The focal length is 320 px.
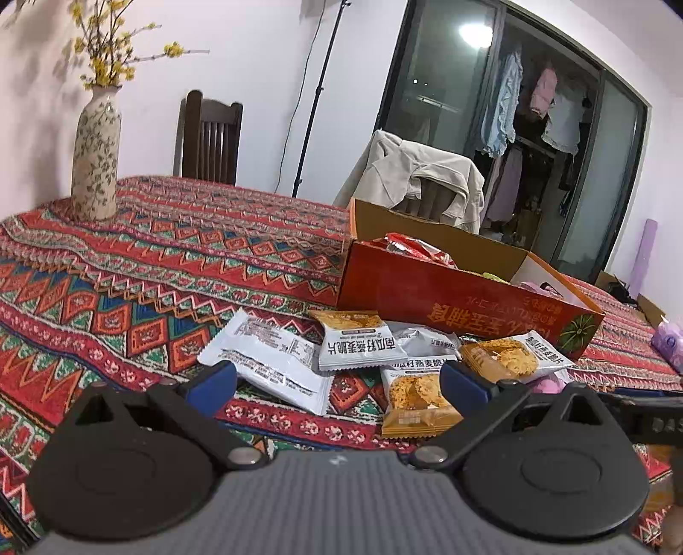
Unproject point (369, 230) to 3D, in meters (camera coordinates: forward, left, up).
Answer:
(0.487, -0.047, 0.083)

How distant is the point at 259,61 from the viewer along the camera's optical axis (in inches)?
40.88

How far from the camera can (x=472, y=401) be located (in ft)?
0.33

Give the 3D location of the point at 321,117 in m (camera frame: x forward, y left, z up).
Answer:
(1.654, 0.100, 0.955)

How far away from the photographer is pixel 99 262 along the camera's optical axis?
25.9 centimetres

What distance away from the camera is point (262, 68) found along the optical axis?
109.2 cm

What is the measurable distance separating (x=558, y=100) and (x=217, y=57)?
2998 millimetres

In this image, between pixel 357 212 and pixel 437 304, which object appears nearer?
pixel 437 304

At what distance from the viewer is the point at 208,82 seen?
750 millimetres

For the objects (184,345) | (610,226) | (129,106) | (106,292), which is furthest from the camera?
(610,226)

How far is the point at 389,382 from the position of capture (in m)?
0.21

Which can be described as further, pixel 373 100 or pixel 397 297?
pixel 373 100

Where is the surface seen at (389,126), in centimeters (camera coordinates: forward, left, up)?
(181.6, -31.5, 99.2)

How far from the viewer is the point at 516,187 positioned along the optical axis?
10.084 ft

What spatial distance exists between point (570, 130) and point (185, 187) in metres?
3.35

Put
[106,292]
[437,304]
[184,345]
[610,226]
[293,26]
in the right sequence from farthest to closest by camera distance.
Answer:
[610,226], [293,26], [437,304], [106,292], [184,345]

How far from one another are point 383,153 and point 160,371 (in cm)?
115.6

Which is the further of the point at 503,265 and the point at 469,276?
the point at 503,265

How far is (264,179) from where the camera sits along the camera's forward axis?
5.146 feet

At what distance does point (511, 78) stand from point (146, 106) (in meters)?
2.73

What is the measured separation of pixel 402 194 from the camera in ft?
3.88

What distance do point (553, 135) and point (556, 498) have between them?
11.072ft

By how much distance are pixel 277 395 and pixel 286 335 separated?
48mm
